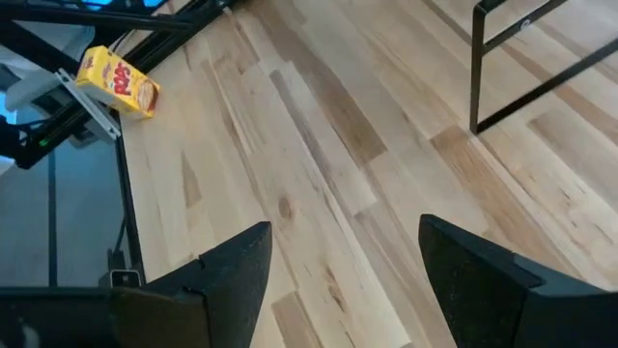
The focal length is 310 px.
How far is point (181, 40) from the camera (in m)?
0.636
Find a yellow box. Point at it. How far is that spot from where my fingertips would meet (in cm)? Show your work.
Where the fingertips would meet: at (344, 228), depth ≈ 10.9 cm
Yellow box: at (114, 83), depth ≈ 53.5 cm
Forward = object depth − fingertip depth = 53.5 − 10.9 = 42.6 cm
Right of the fingertips ≈ -35.5 cm
Down from the fingertips ≈ -17.5 cm
Straight-line distance = √(forward² + right² + down²) = √(42.6² + (-35.5)² + (-17.5)²) = 58.1 cm
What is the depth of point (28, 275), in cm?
193.4
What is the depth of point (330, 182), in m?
0.408
